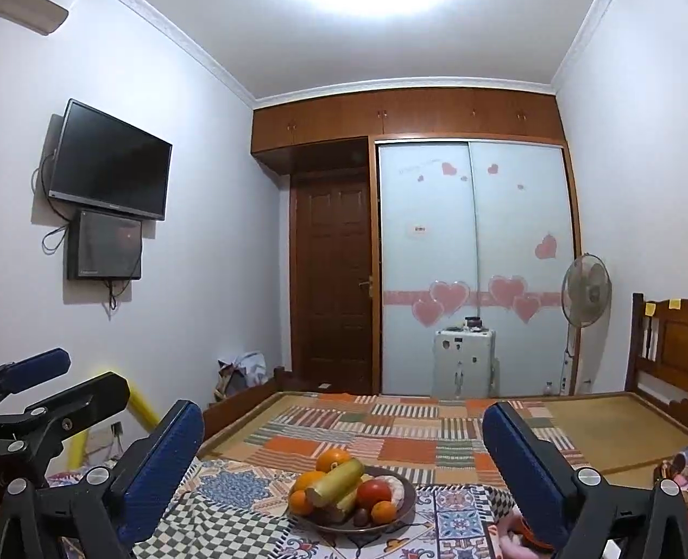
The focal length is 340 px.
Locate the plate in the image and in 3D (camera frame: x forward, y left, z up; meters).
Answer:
(406, 509), at (0.393, -0.092, -0.327)

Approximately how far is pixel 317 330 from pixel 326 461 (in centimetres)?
269.2

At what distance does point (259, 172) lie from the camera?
287.5cm

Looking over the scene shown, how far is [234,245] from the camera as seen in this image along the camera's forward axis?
2.47 m

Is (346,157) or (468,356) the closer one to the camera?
(468,356)

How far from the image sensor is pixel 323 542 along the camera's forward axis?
34.6 cm

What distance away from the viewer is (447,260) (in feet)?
7.61

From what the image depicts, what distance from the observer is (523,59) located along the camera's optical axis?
6.013 ft

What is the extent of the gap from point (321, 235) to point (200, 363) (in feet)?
5.58

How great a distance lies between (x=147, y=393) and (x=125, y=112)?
1.49 meters

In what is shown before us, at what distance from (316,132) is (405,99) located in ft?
2.52

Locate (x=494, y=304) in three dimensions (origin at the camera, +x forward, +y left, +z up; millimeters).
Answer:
(2207, -1062, -157)

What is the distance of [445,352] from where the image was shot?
193.8cm

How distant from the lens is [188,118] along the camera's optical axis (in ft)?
6.04

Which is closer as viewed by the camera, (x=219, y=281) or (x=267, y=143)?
(x=219, y=281)

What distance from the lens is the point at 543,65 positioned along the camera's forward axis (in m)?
1.83

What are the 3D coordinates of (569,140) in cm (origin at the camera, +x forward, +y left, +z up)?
(200.5, -172.7, 112.5)
